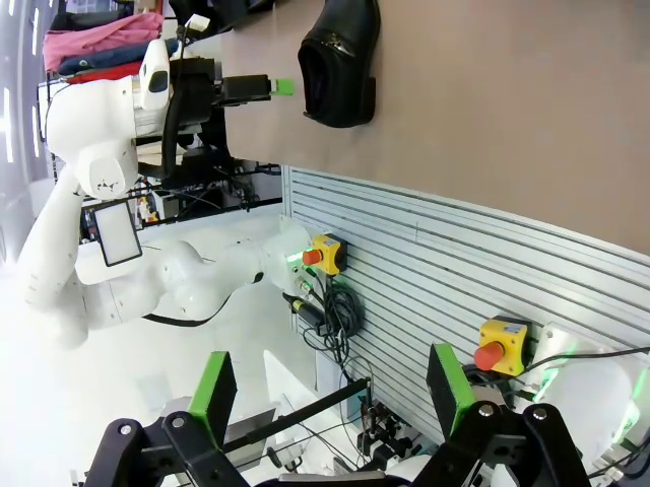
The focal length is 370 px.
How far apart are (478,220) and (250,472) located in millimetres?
1315

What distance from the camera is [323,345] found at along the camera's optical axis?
1.080 m

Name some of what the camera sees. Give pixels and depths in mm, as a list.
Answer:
- shoe [339,61]: 456 mm

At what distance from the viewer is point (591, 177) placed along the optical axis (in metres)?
0.299

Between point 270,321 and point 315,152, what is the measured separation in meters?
0.855

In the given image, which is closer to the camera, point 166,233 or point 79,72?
point 166,233

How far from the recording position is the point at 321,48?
0.455 m

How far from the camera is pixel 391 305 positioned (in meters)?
0.817

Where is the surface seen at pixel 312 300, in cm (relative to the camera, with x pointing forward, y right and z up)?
(105.9, -3.8, -14.8)

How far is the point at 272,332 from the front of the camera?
1.384 m

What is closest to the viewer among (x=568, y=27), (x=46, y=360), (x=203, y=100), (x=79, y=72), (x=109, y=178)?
(x=568, y=27)

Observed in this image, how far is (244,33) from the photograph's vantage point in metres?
0.798

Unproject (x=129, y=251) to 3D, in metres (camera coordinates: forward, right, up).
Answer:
(1.043, -0.611, -0.005)

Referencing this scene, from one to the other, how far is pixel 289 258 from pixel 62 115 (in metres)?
0.680

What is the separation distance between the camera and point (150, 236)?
3.722 ft

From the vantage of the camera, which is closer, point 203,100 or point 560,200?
point 560,200

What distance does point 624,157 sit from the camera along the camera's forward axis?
0.862 ft

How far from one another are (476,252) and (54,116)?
664 mm
